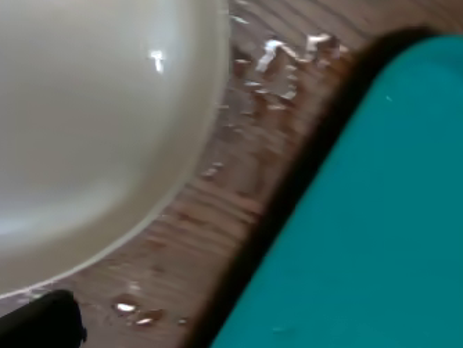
| the plate located at (x=40, y=10) above/below tool axis (wrist cam) | Up by 4.8 cm. |
| the plate located at (x=40, y=10) horizontal offset from tool tip | Left by 9.4 cm. |
